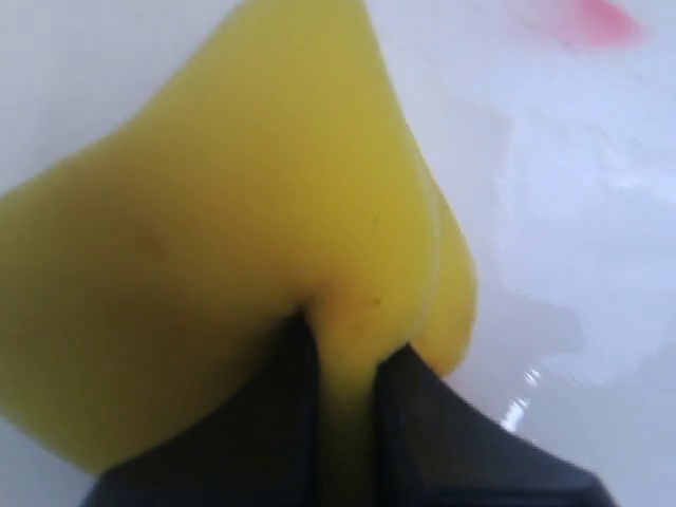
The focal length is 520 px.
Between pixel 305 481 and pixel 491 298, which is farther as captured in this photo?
pixel 491 298

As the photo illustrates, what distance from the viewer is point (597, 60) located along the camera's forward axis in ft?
0.44

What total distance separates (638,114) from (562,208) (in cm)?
3.0

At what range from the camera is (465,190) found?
0.14 m

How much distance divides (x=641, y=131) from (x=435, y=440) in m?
0.11

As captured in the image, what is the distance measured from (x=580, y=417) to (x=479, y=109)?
0.291 feet

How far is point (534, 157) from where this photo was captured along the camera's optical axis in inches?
5.45

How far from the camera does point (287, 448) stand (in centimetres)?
6.3

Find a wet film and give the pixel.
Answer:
(592, 202)

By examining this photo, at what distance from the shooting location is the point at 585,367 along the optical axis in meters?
0.14

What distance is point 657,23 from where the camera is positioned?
13.2 cm

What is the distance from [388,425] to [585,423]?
97mm

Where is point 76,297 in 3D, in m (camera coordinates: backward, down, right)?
(-0.126, 0.016, -0.063)

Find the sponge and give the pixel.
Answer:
(255, 202)

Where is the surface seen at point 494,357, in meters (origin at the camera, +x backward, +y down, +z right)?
(-0.145, 0.035, 0.044)

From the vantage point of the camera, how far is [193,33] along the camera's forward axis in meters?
0.14

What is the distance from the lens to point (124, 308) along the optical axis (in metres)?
0.13

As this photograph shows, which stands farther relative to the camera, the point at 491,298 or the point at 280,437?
the point at 491,298
